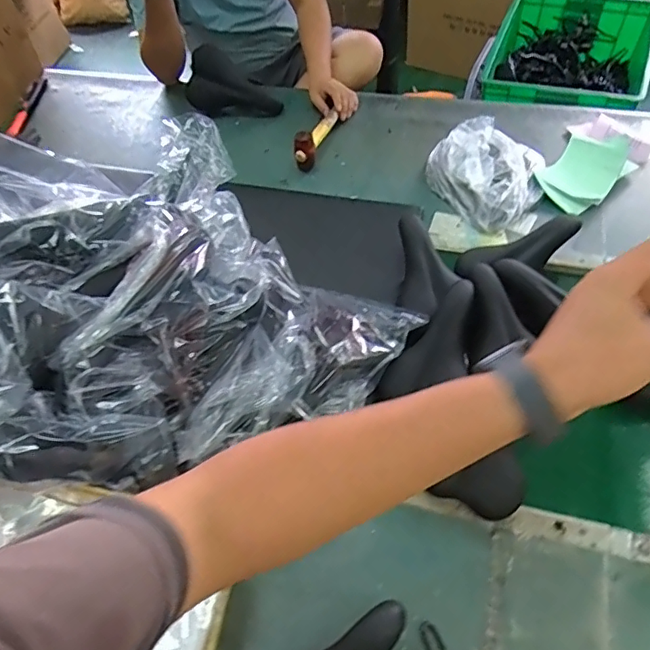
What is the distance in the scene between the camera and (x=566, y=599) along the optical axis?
0.747 metres

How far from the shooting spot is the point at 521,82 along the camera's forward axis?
165.2cm

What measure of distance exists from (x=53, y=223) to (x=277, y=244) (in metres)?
0.407

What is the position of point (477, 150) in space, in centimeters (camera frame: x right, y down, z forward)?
(34.8, -39.9, 120.7)

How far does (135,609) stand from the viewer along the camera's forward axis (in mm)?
288

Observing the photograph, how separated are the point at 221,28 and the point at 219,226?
0.905m

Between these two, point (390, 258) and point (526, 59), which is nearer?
point (390, 258)

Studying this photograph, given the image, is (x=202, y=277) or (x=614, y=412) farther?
(x=614, y=412)

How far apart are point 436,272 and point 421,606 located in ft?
1.866

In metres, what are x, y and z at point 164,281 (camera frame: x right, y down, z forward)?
(-0.234, -0.064, 0.773)

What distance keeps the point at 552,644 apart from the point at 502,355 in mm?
576

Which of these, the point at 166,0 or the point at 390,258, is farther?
the point at 166,0

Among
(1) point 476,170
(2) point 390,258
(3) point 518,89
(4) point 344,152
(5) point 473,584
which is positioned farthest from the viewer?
(3) point 518,89

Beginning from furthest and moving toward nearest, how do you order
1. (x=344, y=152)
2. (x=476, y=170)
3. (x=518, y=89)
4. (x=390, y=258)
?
(x=518, y=89) → (x=344, y=152) → (x=476, y=170) → (x=390, y=258)

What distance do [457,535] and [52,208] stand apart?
80.0cm

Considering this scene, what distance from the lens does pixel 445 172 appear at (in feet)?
4.002

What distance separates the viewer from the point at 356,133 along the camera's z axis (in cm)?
139.2

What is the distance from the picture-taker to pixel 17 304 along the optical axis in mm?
650

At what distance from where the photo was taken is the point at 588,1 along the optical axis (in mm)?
1711

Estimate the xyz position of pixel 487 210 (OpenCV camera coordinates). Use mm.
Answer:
(352, -249, 1144)

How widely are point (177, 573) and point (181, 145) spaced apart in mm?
1069

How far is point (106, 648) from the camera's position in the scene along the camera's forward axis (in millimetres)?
275

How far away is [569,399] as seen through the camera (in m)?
0.342
